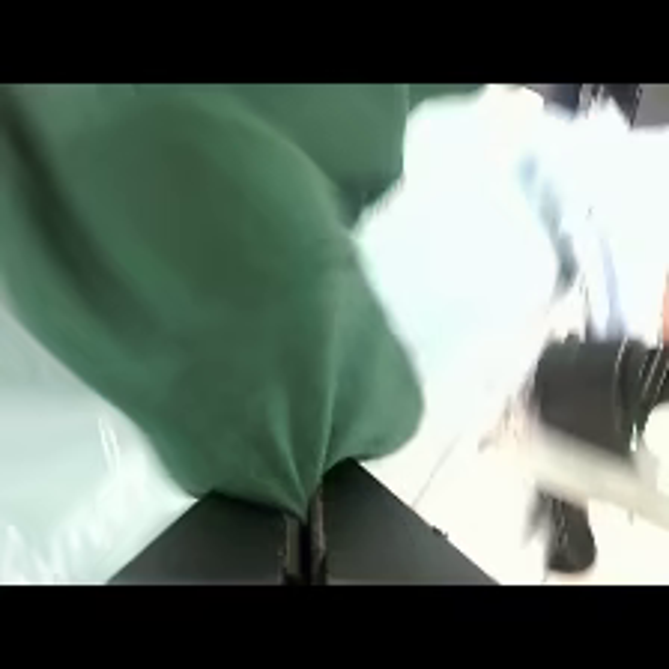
[request] how far apart the surface at <643, 180> and the surface at <506, 225>
A) 9 inches B) 6 inches C) 14 inches D) 23 inches
[reply] A
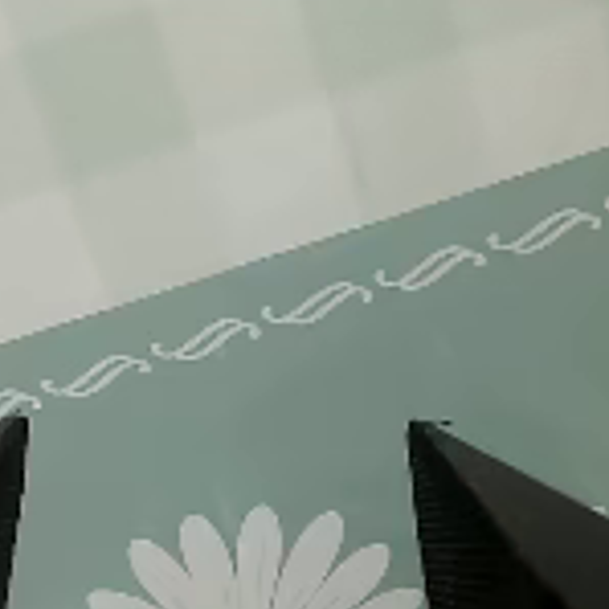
[request] how far apart the surface at <402, 104> and the surface at <480, 26>
A) 2 inches B) 3 inches C) 1 inch
[reply] C
